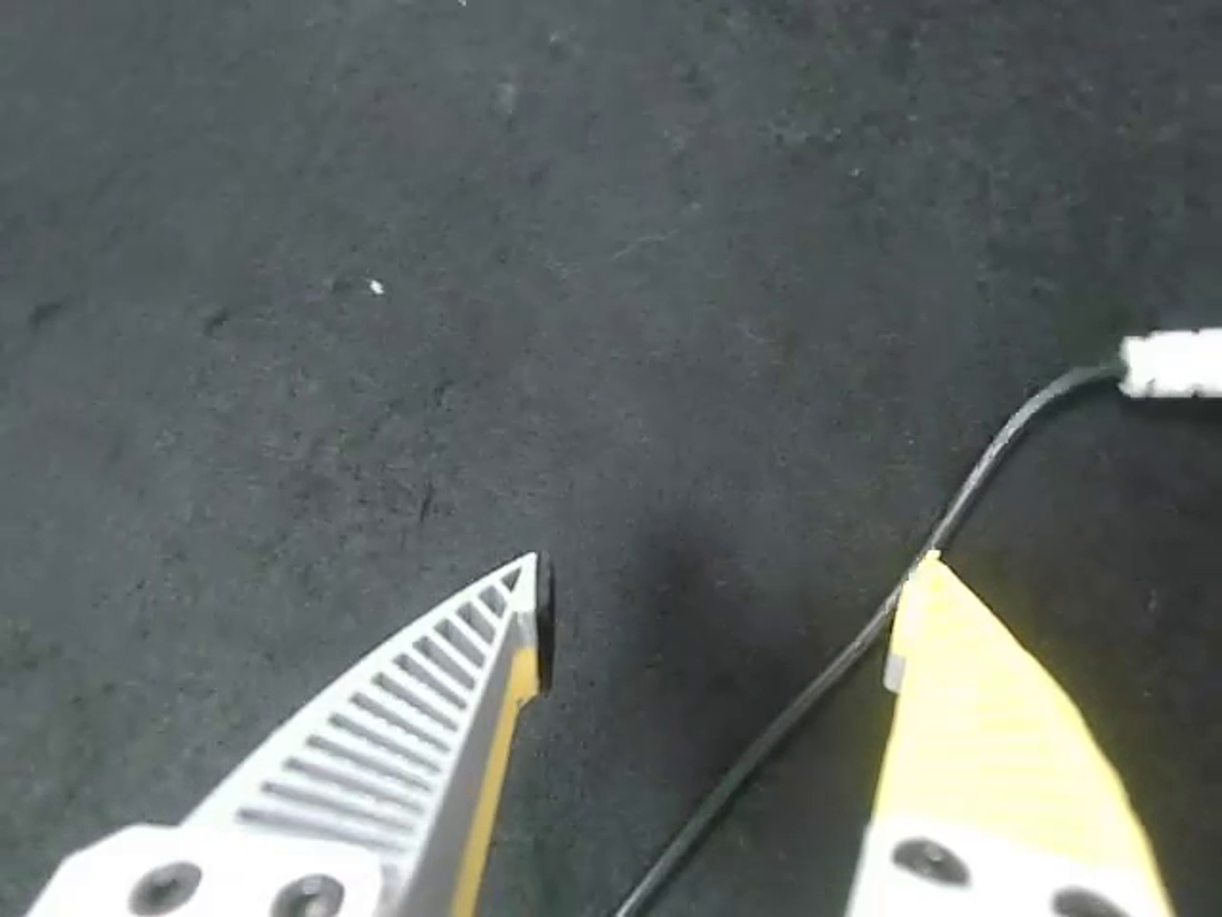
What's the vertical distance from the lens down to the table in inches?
The camera is at 6.1 inches.

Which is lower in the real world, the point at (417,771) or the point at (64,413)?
It's the point at (64,413).

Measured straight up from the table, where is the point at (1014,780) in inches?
Its height is 2.6 inches.

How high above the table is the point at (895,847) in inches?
Its height is 3.1 inches.

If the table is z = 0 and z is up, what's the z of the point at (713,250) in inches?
Its height is 0.0 inches.

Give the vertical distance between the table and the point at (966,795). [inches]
Its height is 2.7 inches.

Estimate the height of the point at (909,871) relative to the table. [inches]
It's 3.1 inches up.

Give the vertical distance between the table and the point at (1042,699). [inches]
Its height is 2.2 inches.

